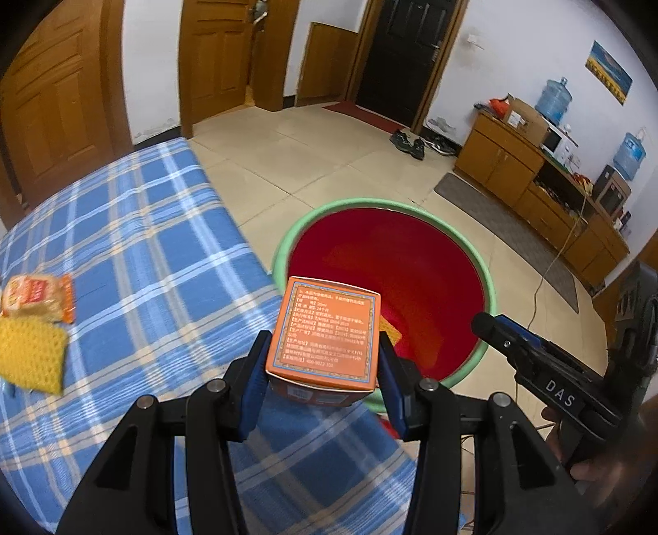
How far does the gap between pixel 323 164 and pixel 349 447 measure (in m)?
1.464

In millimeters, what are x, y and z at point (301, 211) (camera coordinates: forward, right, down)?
(1104, -110, -271)

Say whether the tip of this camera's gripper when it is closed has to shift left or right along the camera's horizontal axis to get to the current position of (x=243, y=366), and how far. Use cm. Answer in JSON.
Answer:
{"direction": "left", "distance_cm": 3.0}

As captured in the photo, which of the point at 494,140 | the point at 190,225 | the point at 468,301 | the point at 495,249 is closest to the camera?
the point at 190,225

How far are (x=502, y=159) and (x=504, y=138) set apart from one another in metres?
0.168

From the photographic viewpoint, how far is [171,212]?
0.215m

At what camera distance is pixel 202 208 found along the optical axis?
8.80 inches

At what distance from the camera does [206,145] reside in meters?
1.352

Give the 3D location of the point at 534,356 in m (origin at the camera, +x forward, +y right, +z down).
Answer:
(0.098, 0.115, 0.046)

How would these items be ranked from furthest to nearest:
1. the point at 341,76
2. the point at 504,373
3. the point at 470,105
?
the point at 341,76 > the point at 470,105 > the point at 504,373

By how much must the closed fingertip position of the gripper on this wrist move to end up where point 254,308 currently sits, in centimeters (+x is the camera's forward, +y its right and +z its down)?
(4.6, -5.2, -0.8)

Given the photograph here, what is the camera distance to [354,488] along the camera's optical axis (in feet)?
0.373

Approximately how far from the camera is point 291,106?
2.002m

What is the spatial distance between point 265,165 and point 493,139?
5.210 feet

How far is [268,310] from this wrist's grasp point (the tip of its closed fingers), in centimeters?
6.3

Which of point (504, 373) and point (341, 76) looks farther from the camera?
point (341, 76)

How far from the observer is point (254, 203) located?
1.087 m

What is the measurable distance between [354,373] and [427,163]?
6.611 feet

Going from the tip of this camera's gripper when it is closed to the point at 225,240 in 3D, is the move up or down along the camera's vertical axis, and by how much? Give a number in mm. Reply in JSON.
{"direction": "up", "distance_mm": 62}

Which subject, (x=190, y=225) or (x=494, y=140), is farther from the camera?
(x=494, y=140)

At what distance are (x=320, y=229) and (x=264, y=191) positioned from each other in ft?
3.156

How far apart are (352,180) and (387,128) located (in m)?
1.206

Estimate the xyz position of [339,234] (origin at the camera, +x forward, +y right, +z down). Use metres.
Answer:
(0.335, 0.017, -0.050)

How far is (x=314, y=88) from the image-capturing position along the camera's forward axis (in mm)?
2007

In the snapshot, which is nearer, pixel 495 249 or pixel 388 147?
pixel 495 249

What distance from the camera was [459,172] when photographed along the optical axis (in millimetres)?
1723

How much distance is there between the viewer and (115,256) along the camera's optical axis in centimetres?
17.3
